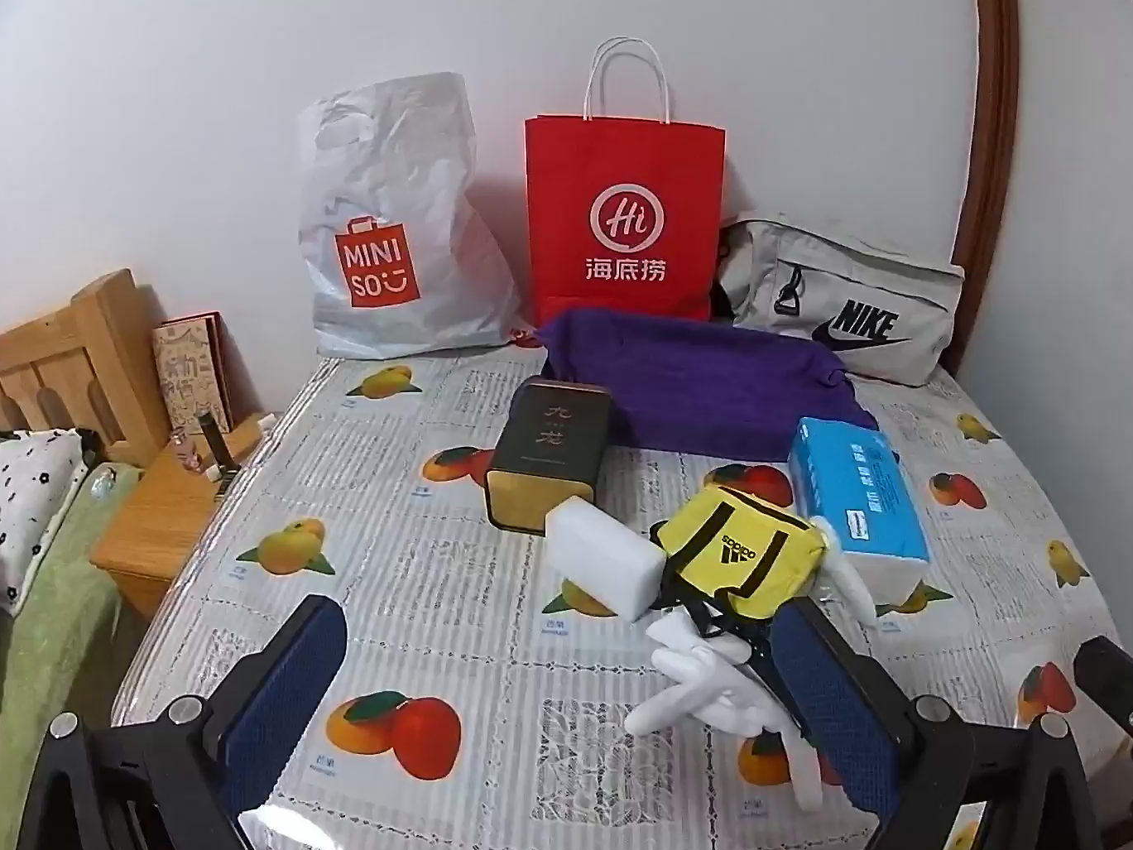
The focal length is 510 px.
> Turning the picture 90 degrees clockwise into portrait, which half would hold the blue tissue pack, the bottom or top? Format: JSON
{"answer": "bottom"}
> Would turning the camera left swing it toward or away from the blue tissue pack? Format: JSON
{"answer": "away from"}
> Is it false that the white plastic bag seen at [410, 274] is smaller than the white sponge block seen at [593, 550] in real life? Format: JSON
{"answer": "yes"}
